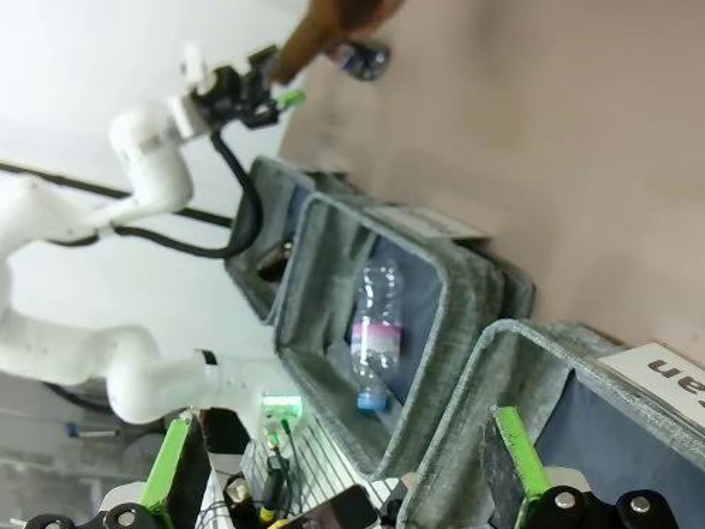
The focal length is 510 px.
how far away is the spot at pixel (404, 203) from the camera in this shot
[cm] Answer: It's 63.7 centimeters away.
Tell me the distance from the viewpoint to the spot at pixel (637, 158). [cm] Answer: Somewhere near 36.5 centimeters.
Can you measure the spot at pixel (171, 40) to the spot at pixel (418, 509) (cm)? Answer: It comes to 127.8 centimeters.
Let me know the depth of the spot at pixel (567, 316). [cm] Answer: I'd say 40.2 centimeters.
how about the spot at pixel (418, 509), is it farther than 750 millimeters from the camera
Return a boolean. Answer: false
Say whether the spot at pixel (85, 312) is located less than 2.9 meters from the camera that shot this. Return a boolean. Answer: true
